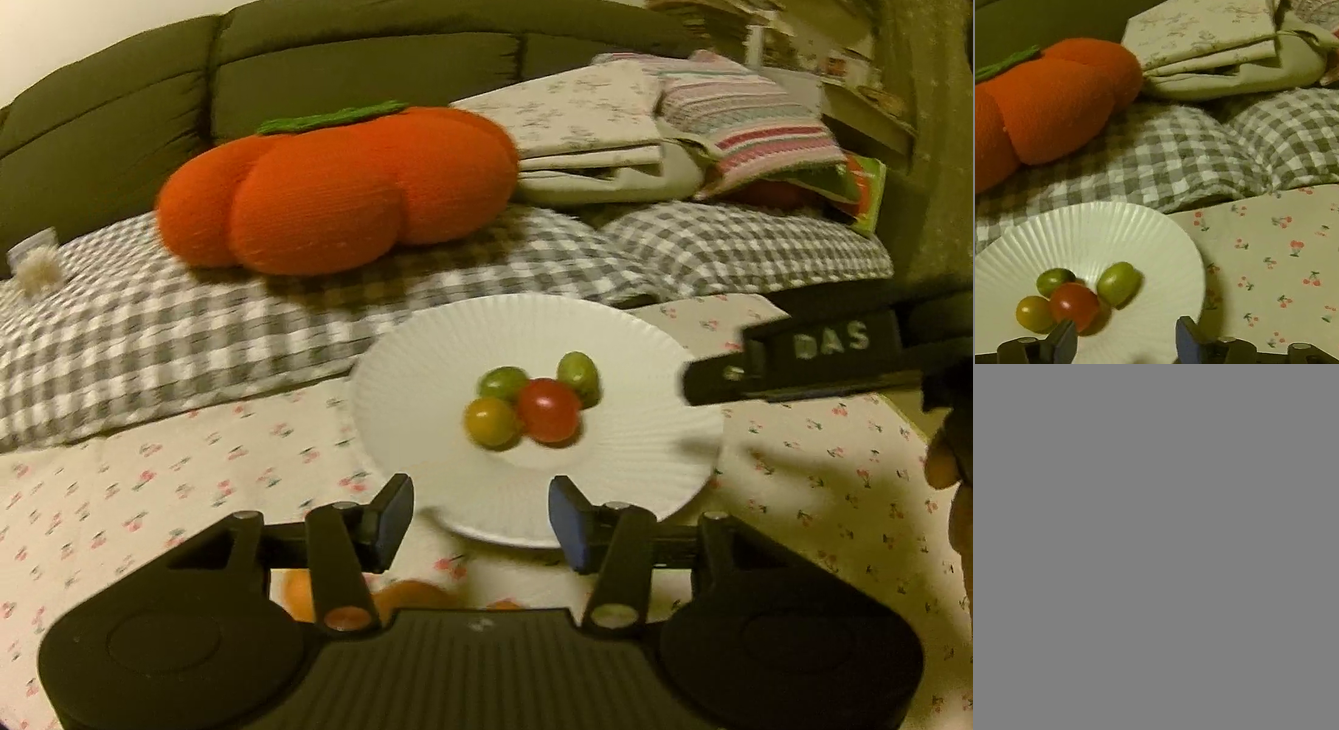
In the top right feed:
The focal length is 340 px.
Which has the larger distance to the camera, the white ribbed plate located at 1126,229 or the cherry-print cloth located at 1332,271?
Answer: the white ribbed plate
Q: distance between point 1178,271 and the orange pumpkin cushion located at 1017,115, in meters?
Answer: 0.22 meters
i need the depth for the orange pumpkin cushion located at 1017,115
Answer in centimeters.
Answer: 32 centimeters
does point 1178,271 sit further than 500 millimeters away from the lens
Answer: no
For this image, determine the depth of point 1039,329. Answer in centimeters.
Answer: 24 centimeters
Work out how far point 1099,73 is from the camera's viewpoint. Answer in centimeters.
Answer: 36 centimeters
